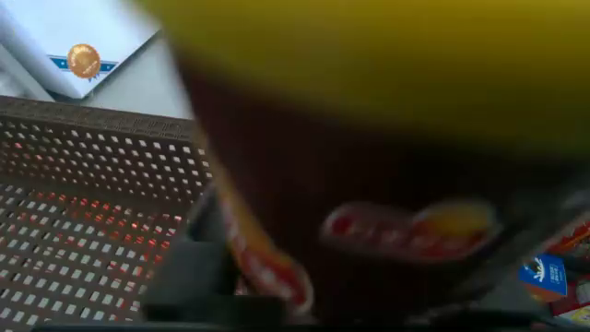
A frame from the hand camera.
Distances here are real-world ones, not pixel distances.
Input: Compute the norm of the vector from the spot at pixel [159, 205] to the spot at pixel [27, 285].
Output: 0.107m.
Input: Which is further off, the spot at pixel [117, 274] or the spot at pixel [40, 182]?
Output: The spot at pixel [40, 182].
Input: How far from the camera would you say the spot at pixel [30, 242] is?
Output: 0.238m.
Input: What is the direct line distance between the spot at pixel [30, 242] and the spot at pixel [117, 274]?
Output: 0.083m.
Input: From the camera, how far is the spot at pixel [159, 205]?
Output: 0.246m.
